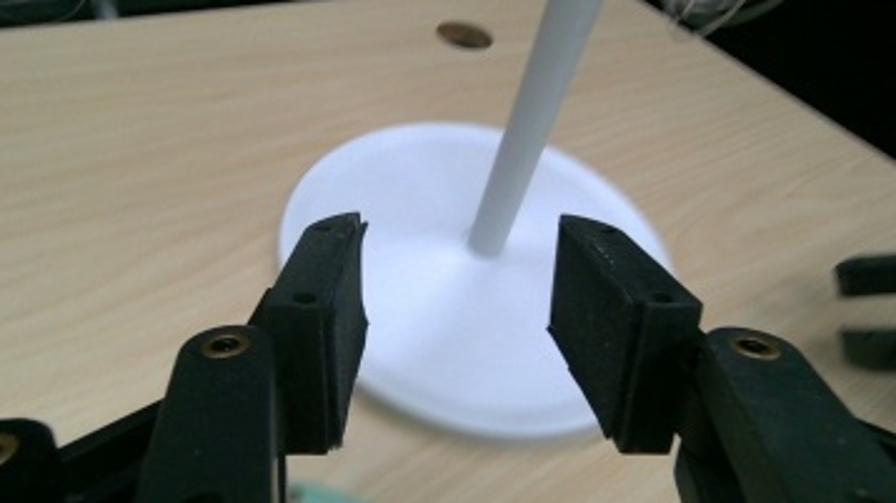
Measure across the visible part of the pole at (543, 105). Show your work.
True size ≈ 1.7 cm
Endpoints: (519, 95), (558, 111)
Apparent size = √((558 - 519)² + (111 - 95)²) = 42 px
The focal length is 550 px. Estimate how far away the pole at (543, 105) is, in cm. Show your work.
Depth = focal length · true size / apparent size = 550 · 1.7 / 42 = 22.3 cm
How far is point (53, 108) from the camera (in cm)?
31.8
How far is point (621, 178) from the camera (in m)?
0.36
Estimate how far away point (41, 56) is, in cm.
34.8
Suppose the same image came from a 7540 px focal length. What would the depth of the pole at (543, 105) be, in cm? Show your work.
Depth = focal length · true size / apparent size = 7540 · 1.7 / 42 = 305.2 cm
